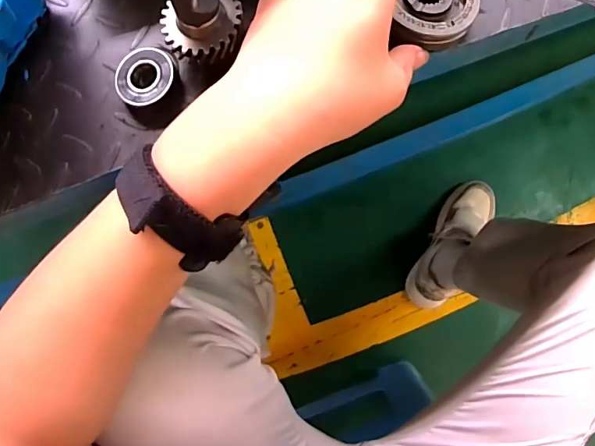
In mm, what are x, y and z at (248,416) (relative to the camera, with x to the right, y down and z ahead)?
(-35, 129, 297)

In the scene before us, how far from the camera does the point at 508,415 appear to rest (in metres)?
0.48

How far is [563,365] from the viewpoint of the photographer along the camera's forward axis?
0.47m

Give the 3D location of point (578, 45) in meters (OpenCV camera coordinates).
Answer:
(0.715, -0.424, 1.002)

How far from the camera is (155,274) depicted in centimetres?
20.9

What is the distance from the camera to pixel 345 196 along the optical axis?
0.96 metres

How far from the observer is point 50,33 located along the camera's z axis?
29.1 cm

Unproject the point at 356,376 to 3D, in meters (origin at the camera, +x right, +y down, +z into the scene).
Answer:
(0.105, 0.302, 0.895)

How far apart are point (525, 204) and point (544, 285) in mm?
485

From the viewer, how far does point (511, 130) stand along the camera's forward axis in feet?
3.29

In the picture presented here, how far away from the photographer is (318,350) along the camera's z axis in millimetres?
966

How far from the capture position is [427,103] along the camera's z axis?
2.765 feet

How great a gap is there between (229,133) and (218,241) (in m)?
0.05

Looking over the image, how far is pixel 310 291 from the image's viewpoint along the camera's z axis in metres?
0.96
